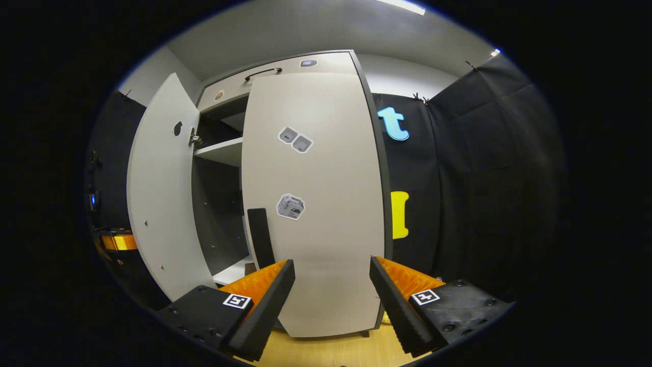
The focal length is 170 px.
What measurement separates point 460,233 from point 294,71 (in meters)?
1.251

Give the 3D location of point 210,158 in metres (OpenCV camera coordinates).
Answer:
(-0.405, -0.115, 0.446)

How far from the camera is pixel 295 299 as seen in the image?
0.269 meters

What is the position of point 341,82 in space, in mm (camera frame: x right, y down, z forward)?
(30, -271, 296)

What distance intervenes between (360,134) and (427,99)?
4.195 feet

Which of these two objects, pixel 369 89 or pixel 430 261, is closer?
pixel 369 89

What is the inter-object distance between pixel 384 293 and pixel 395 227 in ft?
2.842

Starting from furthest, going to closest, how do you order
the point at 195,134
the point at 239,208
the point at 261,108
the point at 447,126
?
1. the point at 447,126
2. the point at 239,208
3. the point at 195,134
4. the point at 261,108

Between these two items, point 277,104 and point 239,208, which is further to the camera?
point 239,208

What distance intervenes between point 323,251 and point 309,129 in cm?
25.6

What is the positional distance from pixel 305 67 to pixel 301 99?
19.7cm

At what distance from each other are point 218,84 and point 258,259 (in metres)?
0.641

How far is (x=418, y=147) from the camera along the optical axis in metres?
0.913

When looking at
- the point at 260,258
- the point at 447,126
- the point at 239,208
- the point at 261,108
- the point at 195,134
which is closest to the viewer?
the point at 260,258

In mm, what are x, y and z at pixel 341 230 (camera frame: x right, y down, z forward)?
(24, 85, 278)

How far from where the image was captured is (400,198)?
2.880 feet

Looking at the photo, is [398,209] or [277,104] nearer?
[277,104]

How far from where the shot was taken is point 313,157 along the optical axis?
284 mm

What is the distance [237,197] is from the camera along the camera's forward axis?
2.025ft

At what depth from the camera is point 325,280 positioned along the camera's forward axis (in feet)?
0.889

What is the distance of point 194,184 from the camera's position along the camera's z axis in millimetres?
370

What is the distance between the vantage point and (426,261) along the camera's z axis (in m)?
0.868

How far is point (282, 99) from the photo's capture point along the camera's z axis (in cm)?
29.1
